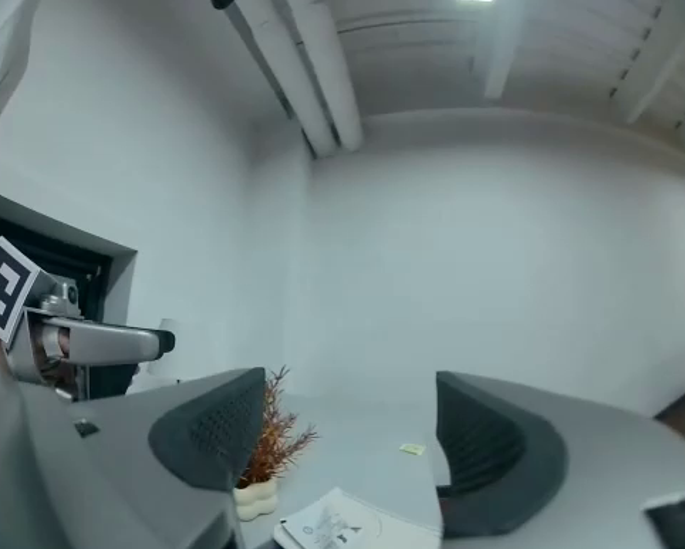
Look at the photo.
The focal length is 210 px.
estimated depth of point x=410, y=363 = 1.060 m
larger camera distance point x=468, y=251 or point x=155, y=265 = Point x=468, y=251
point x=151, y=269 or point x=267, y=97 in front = Point x=151, y=269
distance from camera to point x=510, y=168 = 1.083 m
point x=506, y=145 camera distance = 1.110 m
